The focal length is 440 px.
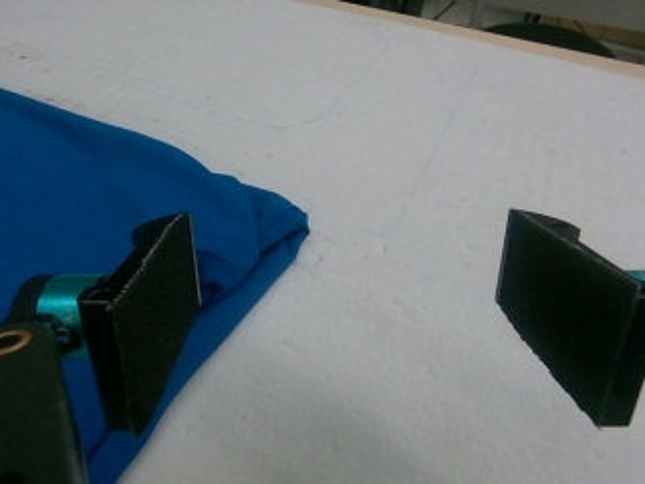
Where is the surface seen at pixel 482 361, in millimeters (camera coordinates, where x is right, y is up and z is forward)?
(59, -44, 164)

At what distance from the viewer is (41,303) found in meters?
0.074

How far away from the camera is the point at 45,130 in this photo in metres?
0.249

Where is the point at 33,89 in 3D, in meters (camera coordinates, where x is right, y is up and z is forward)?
(-0.193, 0.101, 0.281)

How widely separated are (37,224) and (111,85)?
13.7 centimetres

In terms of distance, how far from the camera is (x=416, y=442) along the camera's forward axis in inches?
5.62

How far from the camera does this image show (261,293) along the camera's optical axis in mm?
178

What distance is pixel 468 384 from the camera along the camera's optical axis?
15.8cm

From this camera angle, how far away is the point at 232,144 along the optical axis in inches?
9.82

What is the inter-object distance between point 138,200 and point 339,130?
12.4 centimetres

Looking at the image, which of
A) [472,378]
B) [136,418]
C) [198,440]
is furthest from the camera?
[472,378]

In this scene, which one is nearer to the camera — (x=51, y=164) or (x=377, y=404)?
(x=377, y=404)

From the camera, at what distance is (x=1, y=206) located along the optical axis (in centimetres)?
20.2

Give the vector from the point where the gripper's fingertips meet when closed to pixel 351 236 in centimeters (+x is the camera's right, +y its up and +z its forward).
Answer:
(0.9, 0.9, 9.1)

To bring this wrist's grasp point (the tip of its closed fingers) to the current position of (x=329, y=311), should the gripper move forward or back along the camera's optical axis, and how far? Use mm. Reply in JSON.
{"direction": "forward", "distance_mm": 63}

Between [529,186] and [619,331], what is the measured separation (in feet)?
0.597

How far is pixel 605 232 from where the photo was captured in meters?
0.215

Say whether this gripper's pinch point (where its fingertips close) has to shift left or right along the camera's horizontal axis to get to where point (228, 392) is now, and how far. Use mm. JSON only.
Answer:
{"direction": "left", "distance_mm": 36}

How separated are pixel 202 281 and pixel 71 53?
0.259 meters

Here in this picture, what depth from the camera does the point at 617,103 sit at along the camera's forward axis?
305mm

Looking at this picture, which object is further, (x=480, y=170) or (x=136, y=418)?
(x=480, y=170)

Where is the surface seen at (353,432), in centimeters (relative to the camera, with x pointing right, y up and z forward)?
(1.0, -6.2, 14.4)

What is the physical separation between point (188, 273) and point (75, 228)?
0.128 m

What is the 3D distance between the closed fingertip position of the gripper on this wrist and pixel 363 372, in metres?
0.062

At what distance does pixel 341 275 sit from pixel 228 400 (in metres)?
0.069

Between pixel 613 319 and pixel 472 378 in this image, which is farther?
pixel 472 378

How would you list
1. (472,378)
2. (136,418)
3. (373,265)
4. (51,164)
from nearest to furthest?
(136,418), (472,378), (373,265), (51,164)
